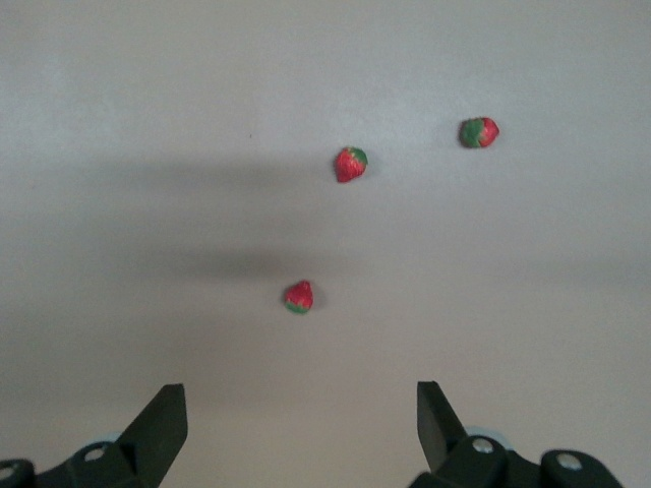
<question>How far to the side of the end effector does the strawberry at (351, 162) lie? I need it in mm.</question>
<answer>Close to 36 mm to the right.</answer>
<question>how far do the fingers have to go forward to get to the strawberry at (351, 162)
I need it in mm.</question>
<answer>Still 242 mm.</answer>
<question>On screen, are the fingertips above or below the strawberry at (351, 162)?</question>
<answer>The fingertips appear below the strawberry at (351, 162) in the 2D image.</answer>
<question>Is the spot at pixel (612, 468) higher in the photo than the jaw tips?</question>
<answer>No.</answer>
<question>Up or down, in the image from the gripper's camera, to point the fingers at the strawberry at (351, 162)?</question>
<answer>Up.</answer>
